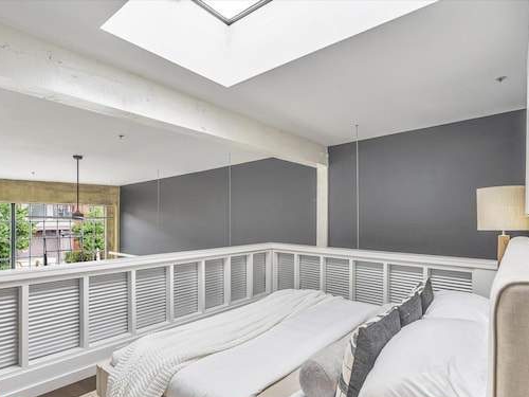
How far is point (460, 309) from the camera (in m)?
1.813
